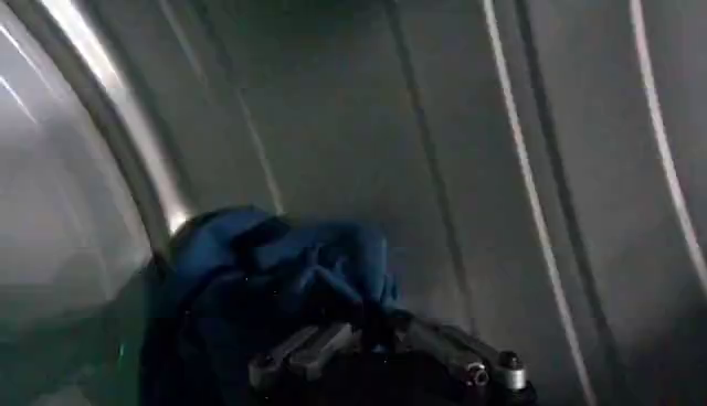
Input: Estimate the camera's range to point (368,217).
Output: About 6.0in
